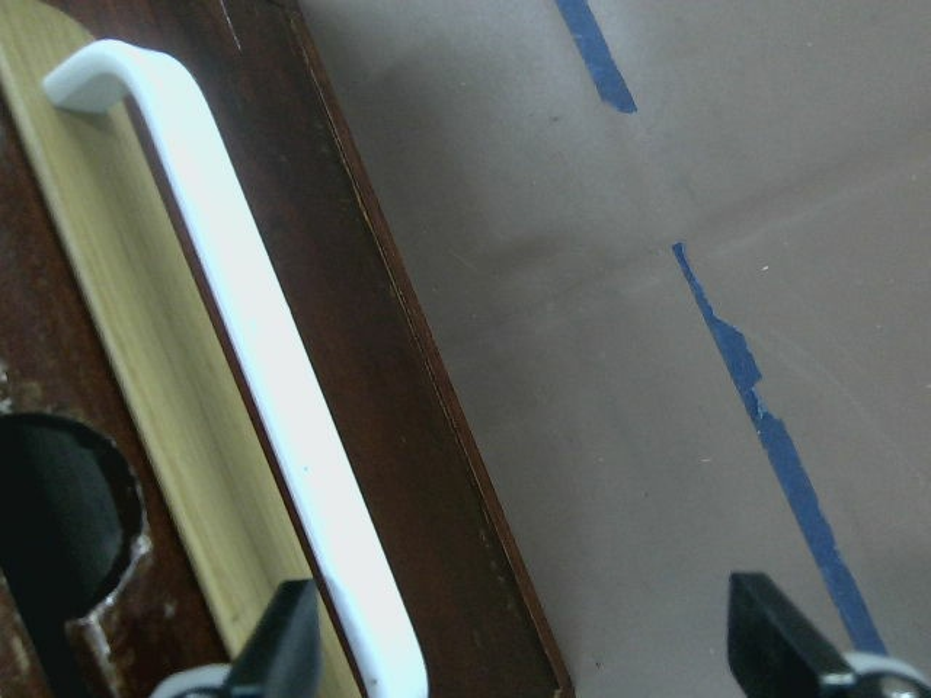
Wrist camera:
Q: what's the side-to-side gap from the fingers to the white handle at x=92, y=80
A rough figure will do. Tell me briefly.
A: Looks like 9 cm to the left.
